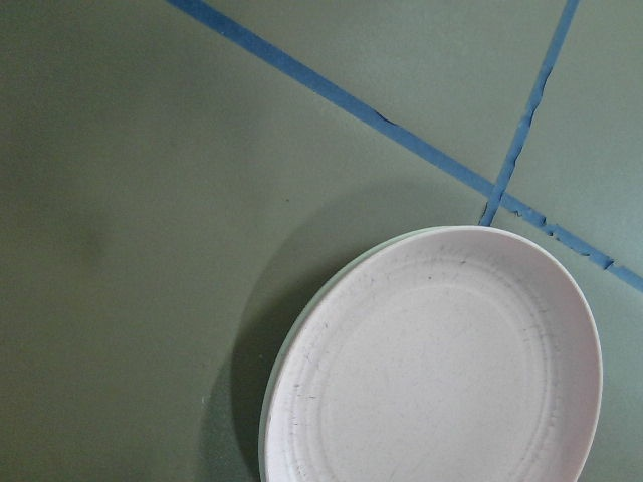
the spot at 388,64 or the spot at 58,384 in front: the spot at 58,384
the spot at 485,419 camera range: 30.9 cm
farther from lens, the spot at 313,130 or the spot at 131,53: the spot at 313,130
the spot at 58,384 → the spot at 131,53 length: 16.7 cm
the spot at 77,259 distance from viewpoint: 22.8 cm
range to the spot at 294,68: 25.8 cm
